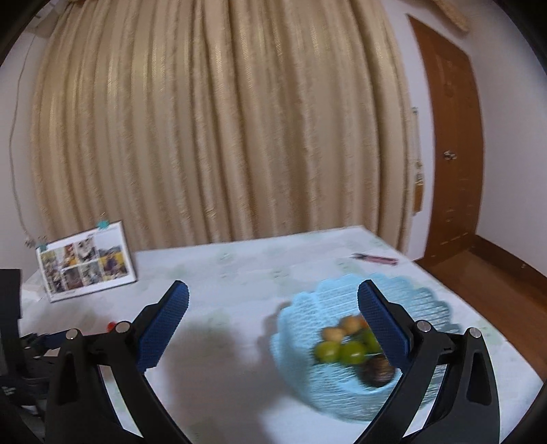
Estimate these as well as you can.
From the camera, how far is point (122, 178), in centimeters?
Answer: 72.3 centimeters
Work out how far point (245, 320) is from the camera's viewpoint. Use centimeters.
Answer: 29.0 centimeters
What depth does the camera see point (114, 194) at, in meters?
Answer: 0.780 meters
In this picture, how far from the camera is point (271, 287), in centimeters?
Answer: 36.4 centimeters
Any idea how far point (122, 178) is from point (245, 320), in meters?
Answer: 0.813 meters
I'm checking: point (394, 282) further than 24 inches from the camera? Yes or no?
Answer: no
